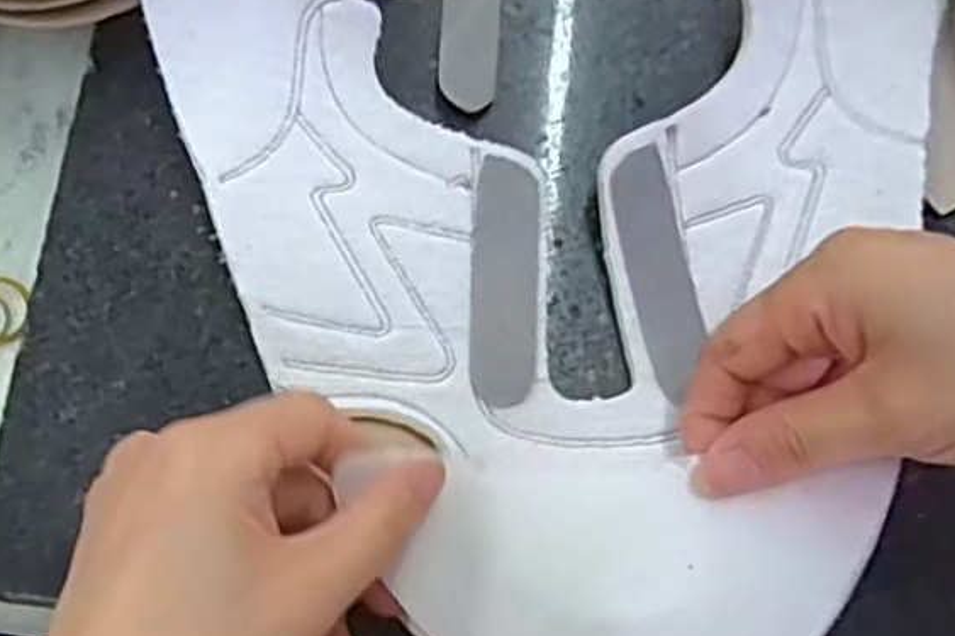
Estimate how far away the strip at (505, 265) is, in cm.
30.5
